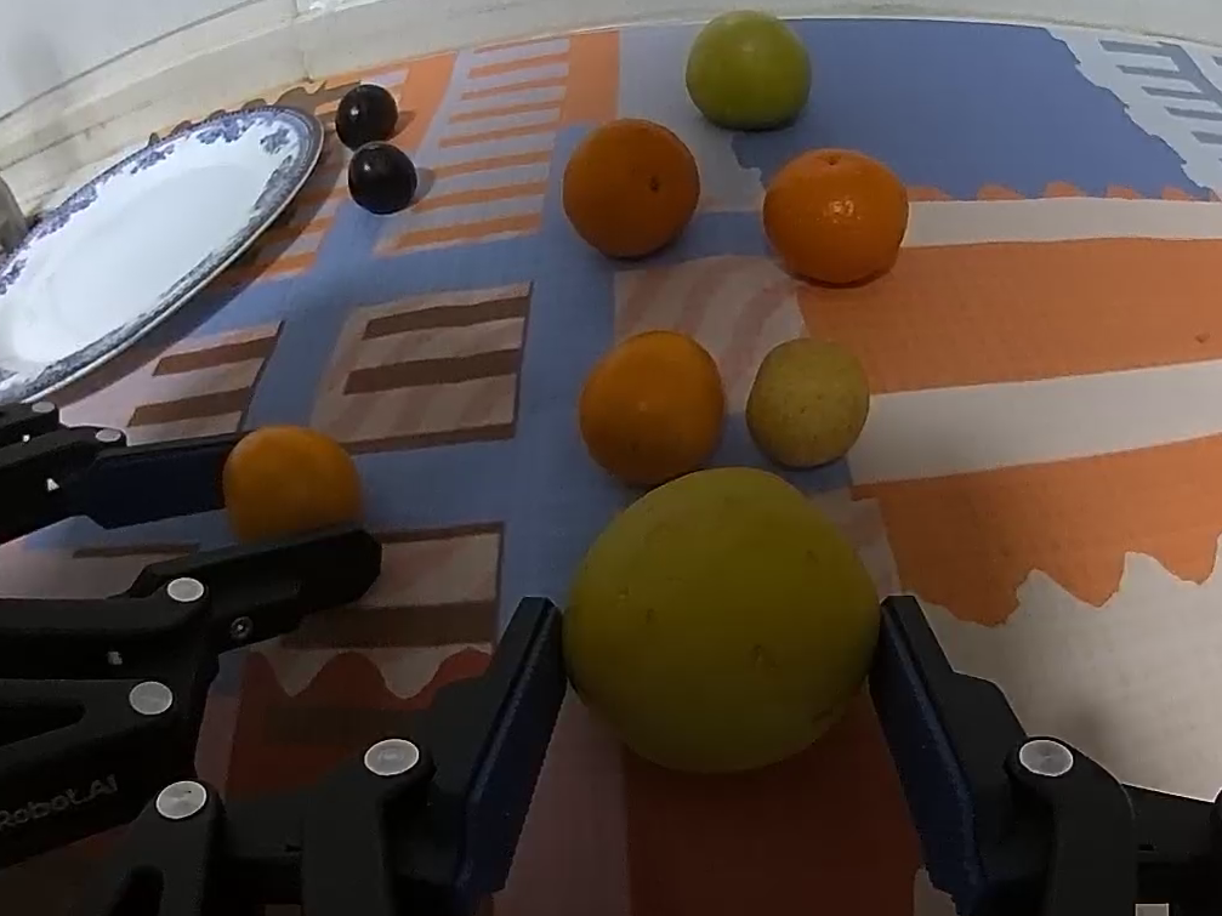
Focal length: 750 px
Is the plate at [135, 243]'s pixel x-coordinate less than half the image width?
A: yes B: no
A
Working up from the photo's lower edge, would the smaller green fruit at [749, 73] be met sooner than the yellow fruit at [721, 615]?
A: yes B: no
B
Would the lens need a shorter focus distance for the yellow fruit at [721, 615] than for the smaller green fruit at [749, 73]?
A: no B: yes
B
